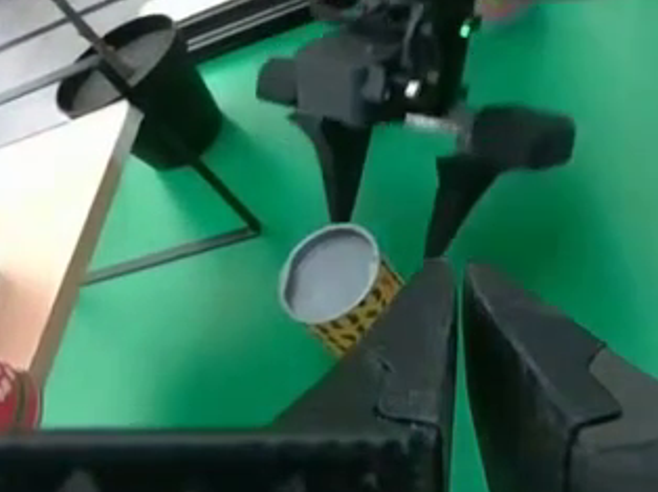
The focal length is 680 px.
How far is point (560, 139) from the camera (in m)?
0.34
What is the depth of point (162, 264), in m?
0.53
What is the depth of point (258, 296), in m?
0.47
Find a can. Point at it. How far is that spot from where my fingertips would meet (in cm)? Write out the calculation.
Where the fingertips would meet: pixel (458, 288), depth ≈ 11.0 cm
Can: pixel (332, 285), depth ≈ 37.9 cm
Forward = object depth − fingertip depth = 37.9 − 11.0 = 26.9 cm
Right of the fingertips ≈ -4.6 cm
Down from the fingertips ≈ 4.6 cm
Straight-line distance = √(forward² + right² + down²) = √(26.9² + (-4.6)² + 4.6²) = 27.7 cm
